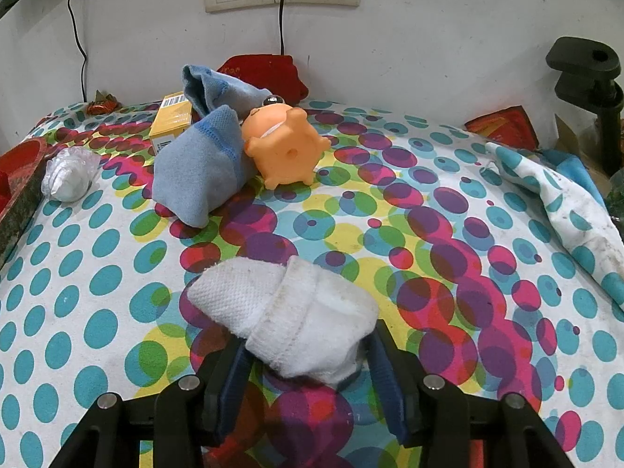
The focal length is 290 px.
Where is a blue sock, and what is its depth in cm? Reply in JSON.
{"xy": [199, 171], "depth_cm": 14.3}
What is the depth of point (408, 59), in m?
0.230
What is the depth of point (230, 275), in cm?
10.3
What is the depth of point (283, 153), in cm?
16.3
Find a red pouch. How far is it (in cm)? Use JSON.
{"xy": [263, 71], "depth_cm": 23.6}
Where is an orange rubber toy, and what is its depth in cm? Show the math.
Location: (283, 143)
Opposite edges: (254, 164), (312, 126)
Apparent size = sqrt((312 - 254)**2 + (164 - 126)**2) = 69 px
Real size ~ 4.1 cm
Depth = focal length * real size / apparent size = 290 * 4.1 / 69 = 17.2 cm
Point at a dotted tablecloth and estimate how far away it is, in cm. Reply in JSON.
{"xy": [76, 303], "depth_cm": 13.3}
